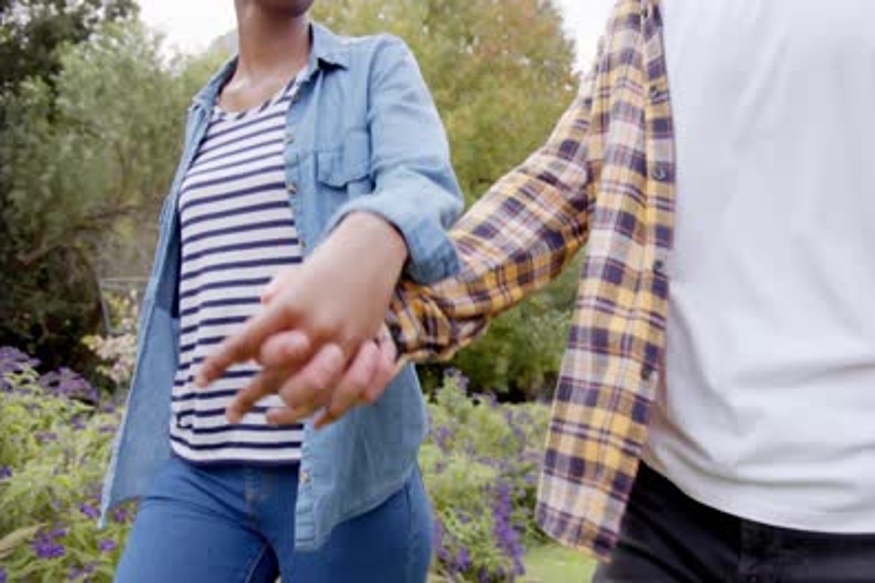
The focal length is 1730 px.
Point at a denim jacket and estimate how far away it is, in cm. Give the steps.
Pixel: (330, 179)
Edge pixels: (299, 546), (387, 38)
Size in pixels = √((387 − 299)² + (546 − 38)²) = 516 px
Real size ≈ 66.2 cm
Depth = focal length × real size / size in pixels = 1730 × 66.2 / 516 = 221.9 cm
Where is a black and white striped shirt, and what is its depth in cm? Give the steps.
Pixel: (233, 277)
Edge pixels: (219, 462), (241, 113)
Size in pixels = √((241 − 219)² + (462 − 113)²) = 350 px
Real size ≈ 45.2 cm
Depth = focal length × real size / size in pixels = 1730 × 45.2 / 350 = 223.4 cm
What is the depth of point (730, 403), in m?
1.71
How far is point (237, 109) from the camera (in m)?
2.40
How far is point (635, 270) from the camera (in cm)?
176.0
